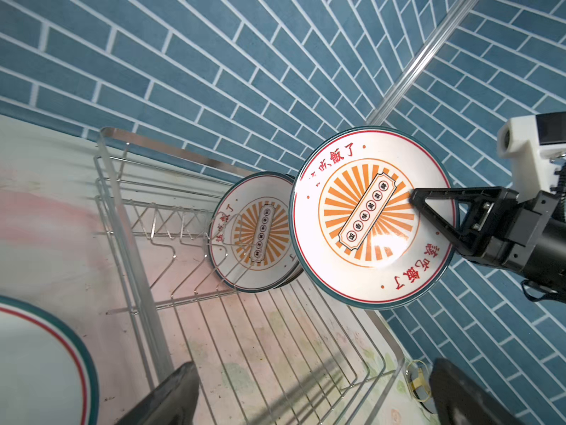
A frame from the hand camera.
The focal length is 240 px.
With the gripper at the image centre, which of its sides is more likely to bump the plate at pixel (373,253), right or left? Right
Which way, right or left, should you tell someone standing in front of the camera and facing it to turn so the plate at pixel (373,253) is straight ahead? Left
